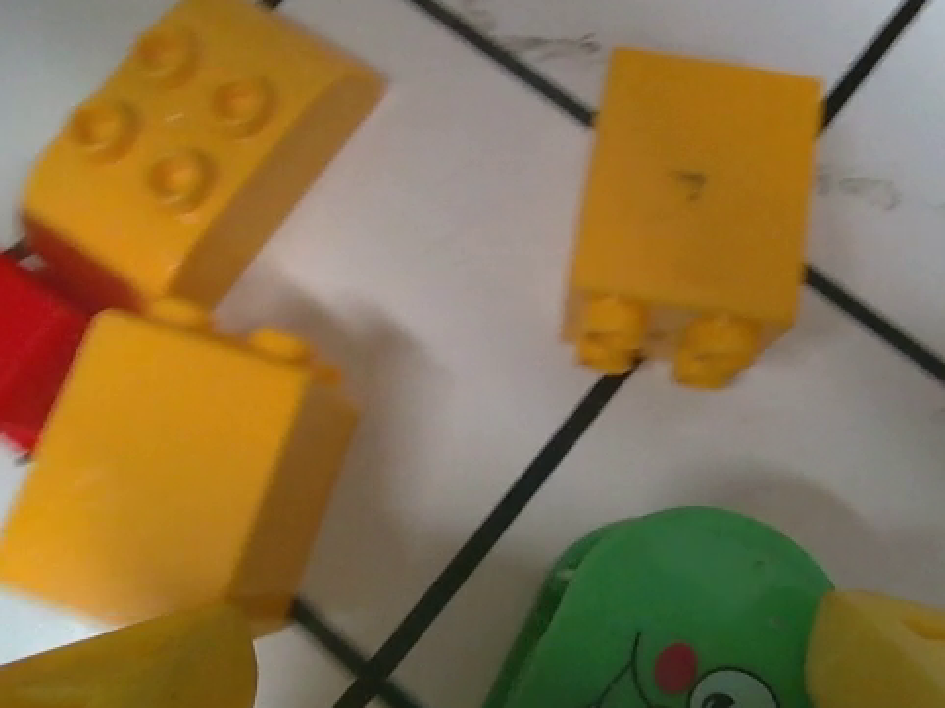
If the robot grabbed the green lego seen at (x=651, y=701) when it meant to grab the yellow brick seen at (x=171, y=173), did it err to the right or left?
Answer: right
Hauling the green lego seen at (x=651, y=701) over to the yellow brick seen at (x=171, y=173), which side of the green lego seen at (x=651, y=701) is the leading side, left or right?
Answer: left
